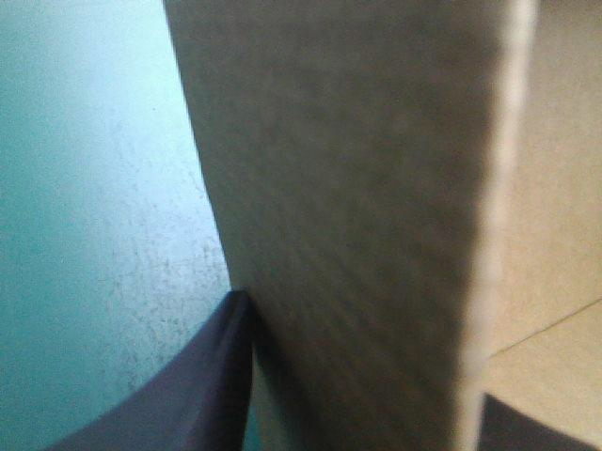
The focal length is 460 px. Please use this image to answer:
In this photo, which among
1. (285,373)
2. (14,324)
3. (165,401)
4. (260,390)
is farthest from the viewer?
(14,324)

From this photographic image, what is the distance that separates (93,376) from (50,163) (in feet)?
0.582

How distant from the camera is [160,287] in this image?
37.4 cm

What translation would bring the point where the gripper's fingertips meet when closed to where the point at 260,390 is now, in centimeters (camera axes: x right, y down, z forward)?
(-1.3, 2.6, 2.2)

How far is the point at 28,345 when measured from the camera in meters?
0.341

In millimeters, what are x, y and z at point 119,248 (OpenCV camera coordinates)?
(-144, 37, 379)

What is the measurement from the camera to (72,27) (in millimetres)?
442

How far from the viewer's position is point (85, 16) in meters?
0.448

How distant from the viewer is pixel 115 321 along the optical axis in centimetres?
35.9

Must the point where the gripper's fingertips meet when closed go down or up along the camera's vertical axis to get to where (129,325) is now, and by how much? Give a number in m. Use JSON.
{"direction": "down", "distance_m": 0.063}

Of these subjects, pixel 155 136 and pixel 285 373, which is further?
pixel 155 136

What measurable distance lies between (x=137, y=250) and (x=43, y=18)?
243mm

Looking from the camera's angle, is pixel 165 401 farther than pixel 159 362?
No

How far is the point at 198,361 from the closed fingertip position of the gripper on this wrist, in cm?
4.2

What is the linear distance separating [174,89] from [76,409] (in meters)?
0.279

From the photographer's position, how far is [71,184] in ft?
1.278

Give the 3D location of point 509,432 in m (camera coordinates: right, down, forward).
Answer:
(0.027, 0.030, 0.061)

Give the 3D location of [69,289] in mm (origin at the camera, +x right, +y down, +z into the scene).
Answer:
(-175, 67, 360)

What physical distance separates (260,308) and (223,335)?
0.046 ft

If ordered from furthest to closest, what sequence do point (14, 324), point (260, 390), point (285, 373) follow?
point (14, 324), point (260, 390), point (285, 373)

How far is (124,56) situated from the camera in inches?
17.40

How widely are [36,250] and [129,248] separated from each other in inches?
2.67

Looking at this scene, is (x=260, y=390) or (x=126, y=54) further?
(x=126, y=54)

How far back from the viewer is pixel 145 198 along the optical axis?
0.398m

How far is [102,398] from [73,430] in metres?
0.026

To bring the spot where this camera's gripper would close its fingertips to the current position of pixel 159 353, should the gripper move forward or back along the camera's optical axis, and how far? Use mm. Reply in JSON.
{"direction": "forward", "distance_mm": 236}

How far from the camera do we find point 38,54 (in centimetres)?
42.4
